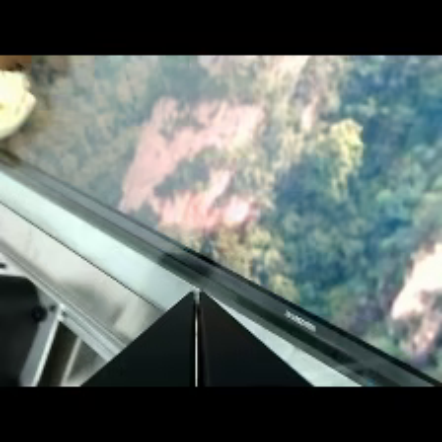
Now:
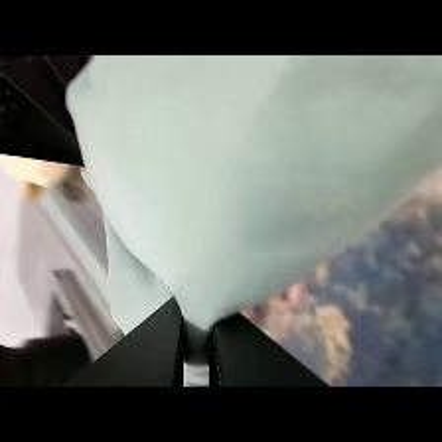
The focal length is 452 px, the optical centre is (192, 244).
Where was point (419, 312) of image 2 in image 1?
out of view
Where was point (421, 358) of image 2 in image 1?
out of view
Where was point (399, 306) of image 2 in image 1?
[428, 108]
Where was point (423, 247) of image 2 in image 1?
out of view
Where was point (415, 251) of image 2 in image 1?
out of view
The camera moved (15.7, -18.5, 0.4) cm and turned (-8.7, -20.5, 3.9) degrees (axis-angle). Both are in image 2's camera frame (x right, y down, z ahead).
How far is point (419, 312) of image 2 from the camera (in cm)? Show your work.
Same point in image 1: out of view, so can't triangulate
Estimated depth ~ 21.6 cm
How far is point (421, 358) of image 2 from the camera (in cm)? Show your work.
Same point in image 1: out of view, so can't triangulate
Estimated depth ~ 21.7 cm
